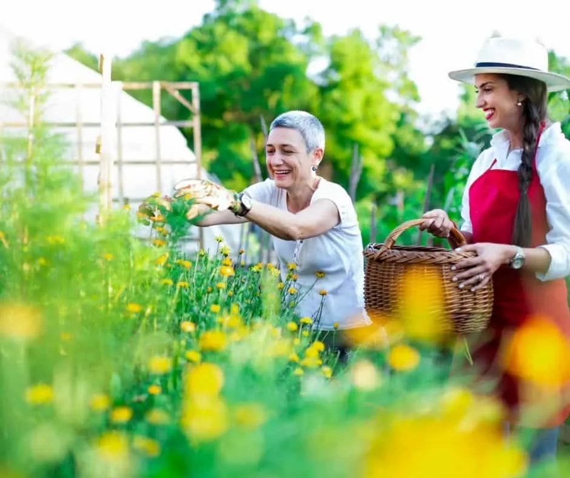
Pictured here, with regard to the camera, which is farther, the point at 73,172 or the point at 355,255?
the point at 355,255

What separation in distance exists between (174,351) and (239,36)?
26451 mm

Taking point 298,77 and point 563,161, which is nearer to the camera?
point 563,161

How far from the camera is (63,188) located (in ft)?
5.81

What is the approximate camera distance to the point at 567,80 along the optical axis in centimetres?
238

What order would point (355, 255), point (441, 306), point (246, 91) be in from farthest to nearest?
point (246, 91) > point (355, 255) > point (441, 306)

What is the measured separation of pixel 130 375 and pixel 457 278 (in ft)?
3.29

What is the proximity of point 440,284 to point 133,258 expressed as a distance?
876 millimetres

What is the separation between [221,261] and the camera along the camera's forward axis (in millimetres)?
2936

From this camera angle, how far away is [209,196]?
2.14m

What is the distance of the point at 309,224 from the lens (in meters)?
2.48

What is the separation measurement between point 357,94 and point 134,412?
25.5 meters

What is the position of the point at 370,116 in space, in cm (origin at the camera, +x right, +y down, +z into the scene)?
(309, -440, 2684)

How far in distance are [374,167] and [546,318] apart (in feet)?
81.1

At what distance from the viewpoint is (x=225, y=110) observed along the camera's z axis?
2608 centimetres

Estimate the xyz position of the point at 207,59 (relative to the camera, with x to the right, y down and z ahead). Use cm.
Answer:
(-275, -634, 2628)

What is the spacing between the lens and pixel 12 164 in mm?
1782

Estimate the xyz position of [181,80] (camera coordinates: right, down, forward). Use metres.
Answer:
(-3.65, -5.59, 26.28)

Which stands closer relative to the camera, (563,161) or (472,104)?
(563,161)

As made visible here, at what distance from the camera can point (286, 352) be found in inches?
66.5

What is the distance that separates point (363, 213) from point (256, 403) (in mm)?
18722

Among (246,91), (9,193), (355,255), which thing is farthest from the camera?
(246,91)

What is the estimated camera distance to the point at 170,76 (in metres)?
27.3
